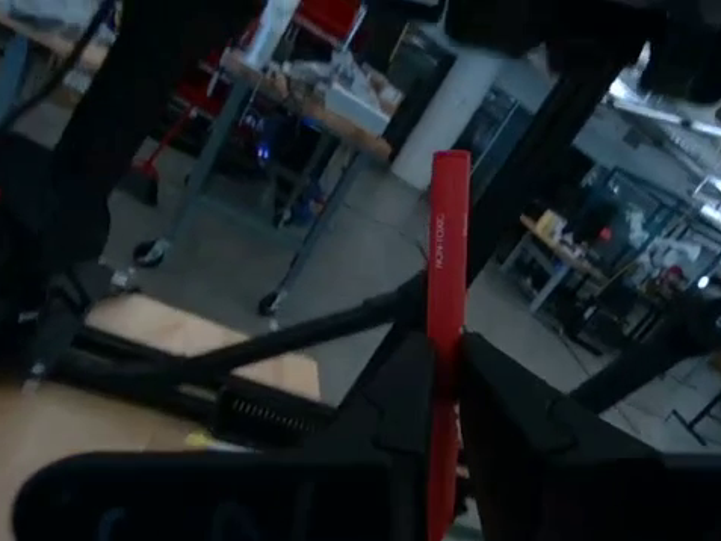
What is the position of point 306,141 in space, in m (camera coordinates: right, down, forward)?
(-0.361, -0.874, 3.363)

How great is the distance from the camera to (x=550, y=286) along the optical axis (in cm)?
494.7

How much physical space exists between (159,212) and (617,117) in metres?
4.655

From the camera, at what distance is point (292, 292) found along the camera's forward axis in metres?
2.816

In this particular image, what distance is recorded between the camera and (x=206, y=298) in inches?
92.10

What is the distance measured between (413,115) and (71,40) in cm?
430.0

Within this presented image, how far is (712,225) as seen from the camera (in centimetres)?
475.3

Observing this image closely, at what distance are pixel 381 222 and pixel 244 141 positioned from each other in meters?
2.031

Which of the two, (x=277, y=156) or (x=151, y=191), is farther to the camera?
(x=277, y=156)

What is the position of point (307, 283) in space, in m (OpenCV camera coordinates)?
(-0.314, 0.079, 3.015)

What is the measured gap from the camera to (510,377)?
78 millimetres

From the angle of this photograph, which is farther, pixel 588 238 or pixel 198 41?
pixel 588 238

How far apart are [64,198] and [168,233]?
220.3cm

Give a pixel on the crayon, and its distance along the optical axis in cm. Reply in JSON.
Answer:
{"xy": [442, 324], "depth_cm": 10.6}

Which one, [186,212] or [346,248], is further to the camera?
[346,248]

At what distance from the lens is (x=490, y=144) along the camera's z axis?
552.1 centimetres

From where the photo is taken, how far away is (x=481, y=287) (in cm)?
468.2

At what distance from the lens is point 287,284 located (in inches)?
100.58
